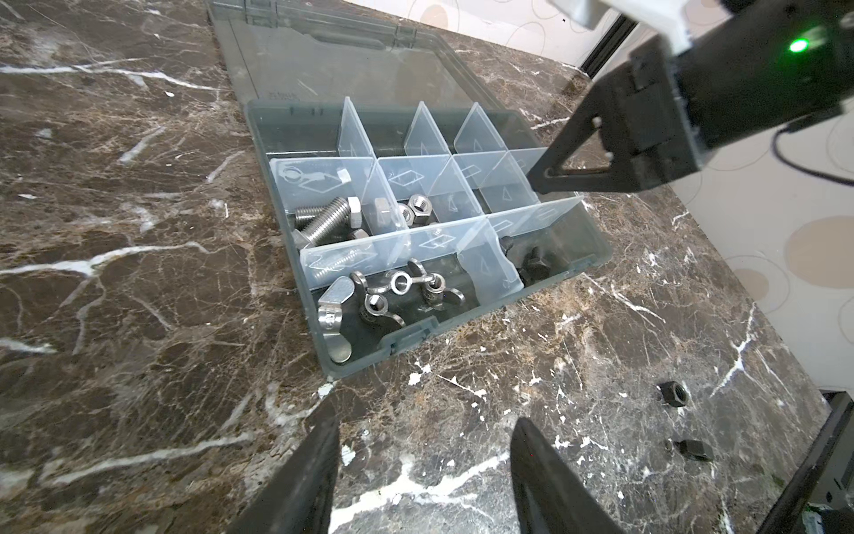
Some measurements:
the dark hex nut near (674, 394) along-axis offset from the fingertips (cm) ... 15.4
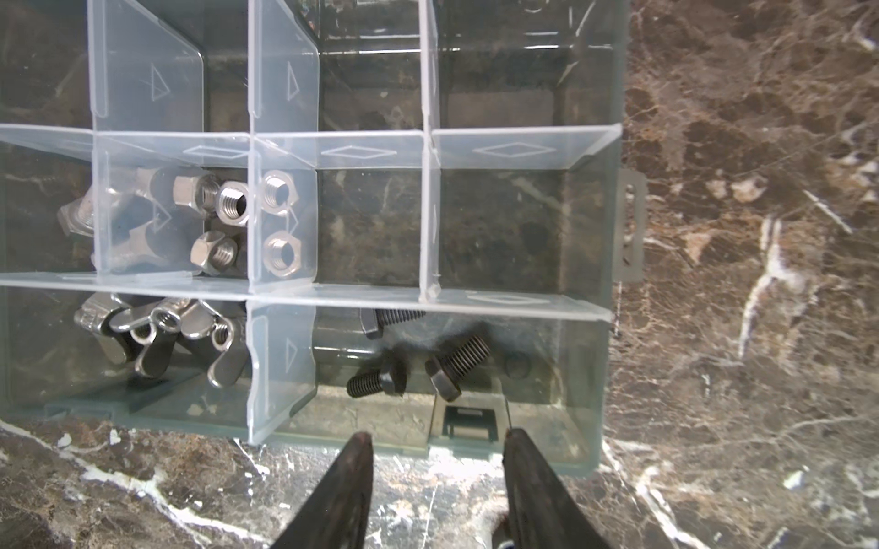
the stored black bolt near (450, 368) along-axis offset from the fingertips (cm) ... 6.3
